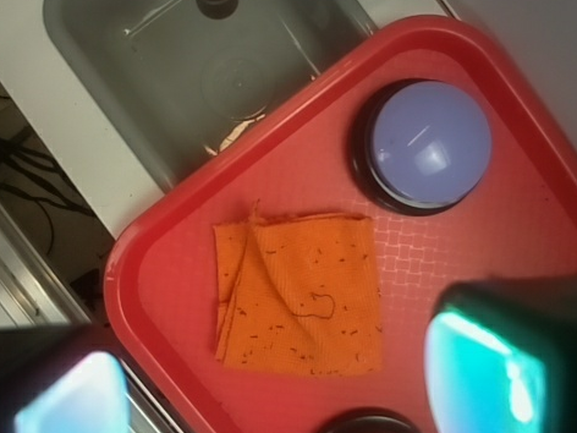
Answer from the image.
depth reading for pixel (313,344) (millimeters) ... 248
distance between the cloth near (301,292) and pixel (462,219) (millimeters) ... 114
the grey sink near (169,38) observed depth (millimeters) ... 267
